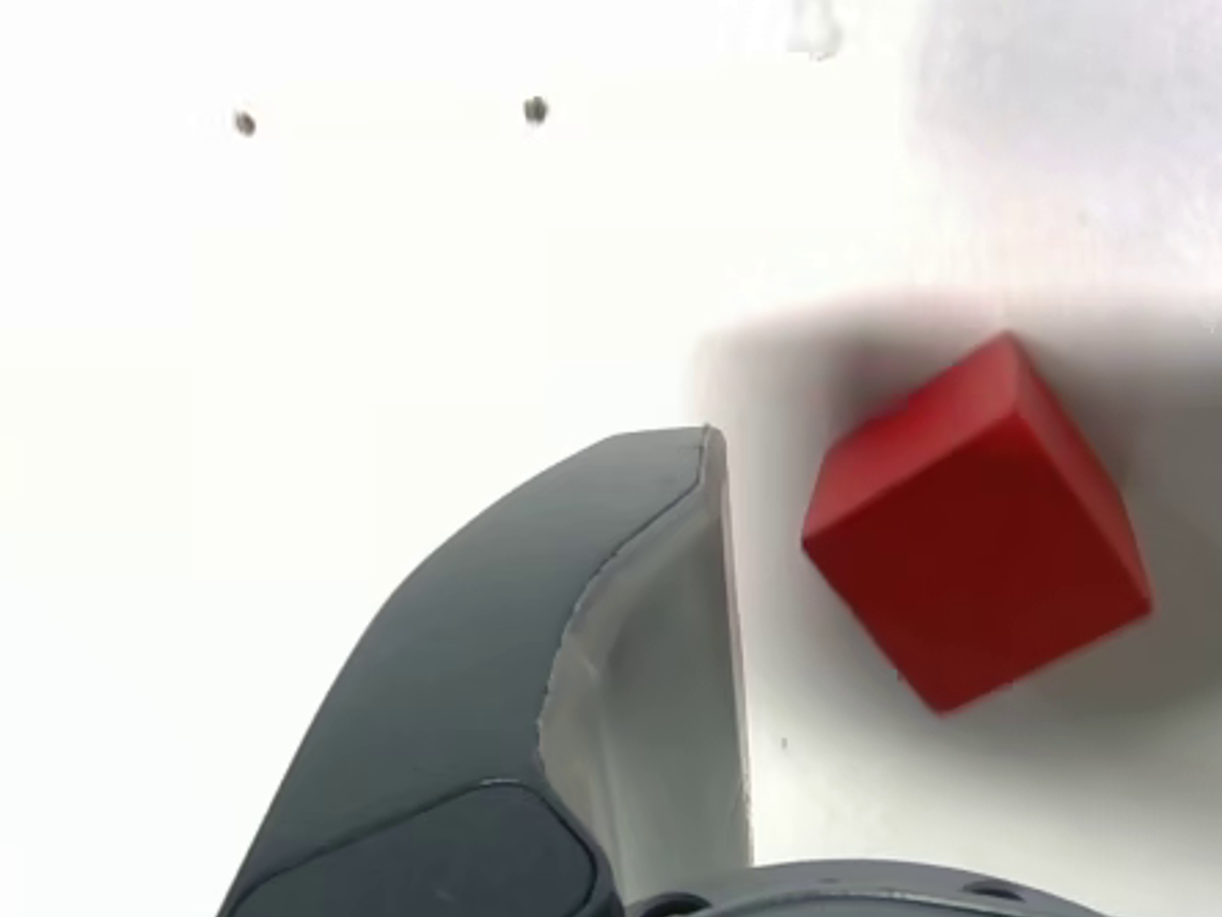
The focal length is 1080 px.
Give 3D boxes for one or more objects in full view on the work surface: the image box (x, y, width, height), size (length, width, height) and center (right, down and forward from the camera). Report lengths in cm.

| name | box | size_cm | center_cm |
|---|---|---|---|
| red cube | [804, 336, 346, 374] | [4.1, 4.1, 4.0] | [6.1, 0.8, 17.5] |

